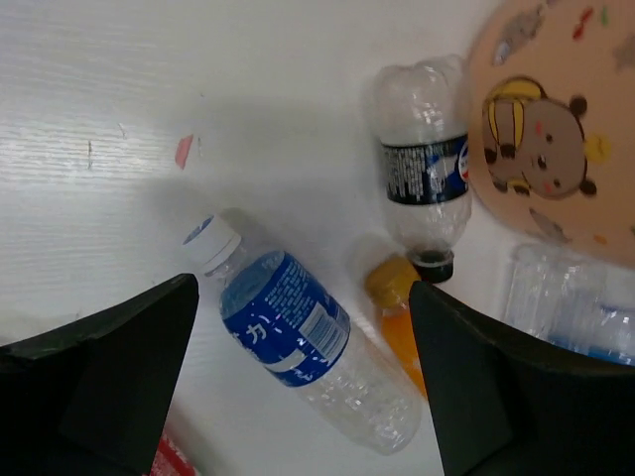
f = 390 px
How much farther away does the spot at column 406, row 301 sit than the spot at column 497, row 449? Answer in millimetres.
203 mm

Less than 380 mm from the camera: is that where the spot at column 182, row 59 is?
Yep

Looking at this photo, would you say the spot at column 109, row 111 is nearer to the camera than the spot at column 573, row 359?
Nope

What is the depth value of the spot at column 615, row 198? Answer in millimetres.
192 mm

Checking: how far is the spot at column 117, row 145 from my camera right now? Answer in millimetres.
232 mm

